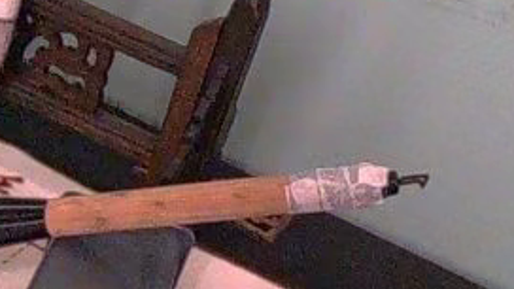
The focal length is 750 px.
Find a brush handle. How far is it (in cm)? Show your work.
Position in the image: (363, 184)
Edges: (45, 221), (389, 183)
Size in pixels = √((389 - 45)² + (221 - 183)²) = 346 px
True size ≈ 11.4 cm
Distance from the camera = focal length · true size / size in pixels = 750 · 11.4 / 346 = 24.7 cm
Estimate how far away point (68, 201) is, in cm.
24.7
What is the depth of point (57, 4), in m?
0.319
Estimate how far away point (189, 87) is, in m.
0.312
